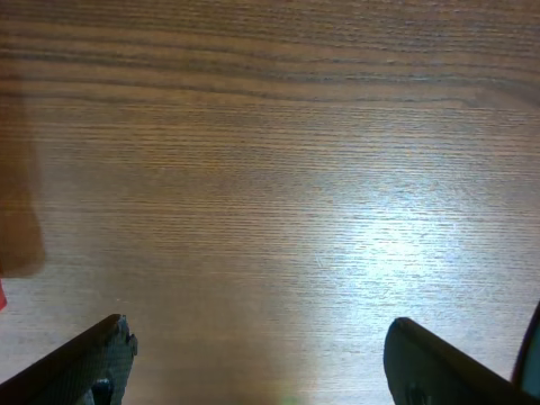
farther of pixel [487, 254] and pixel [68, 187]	Pixel [487, 254]
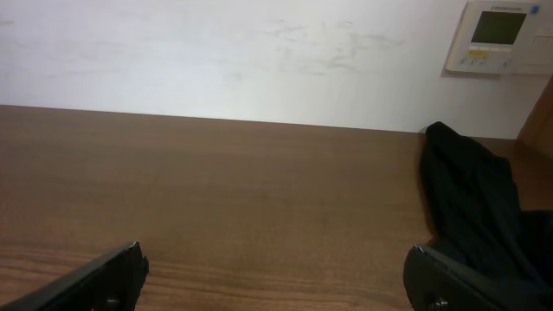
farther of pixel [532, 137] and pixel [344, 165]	Pixel [532, 137]
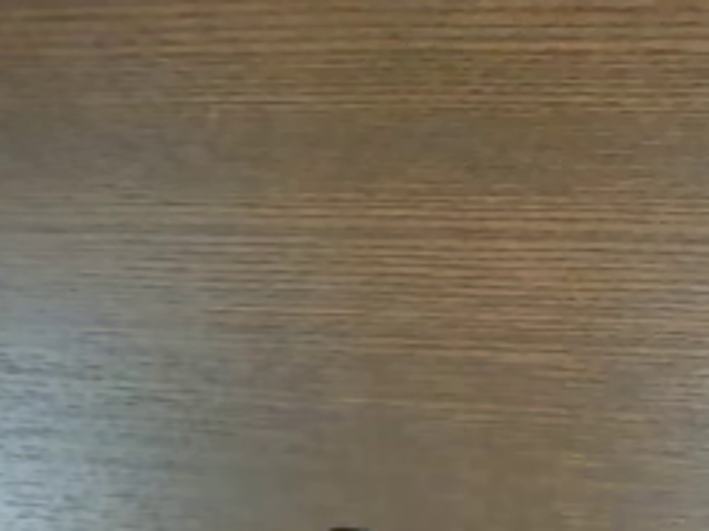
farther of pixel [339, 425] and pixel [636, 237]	Pixel [339, 425]
